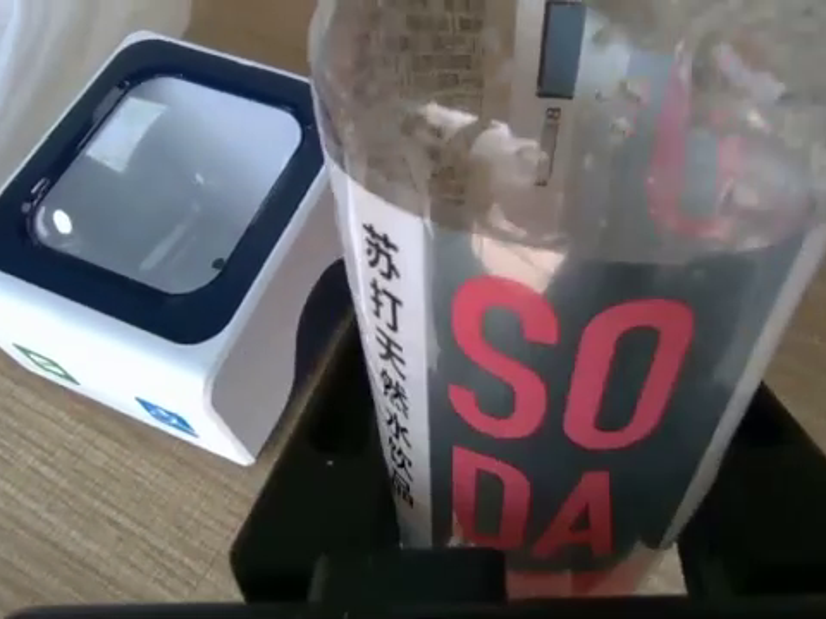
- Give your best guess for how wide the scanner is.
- roughly 9 cm
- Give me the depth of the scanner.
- roughly 14 cm
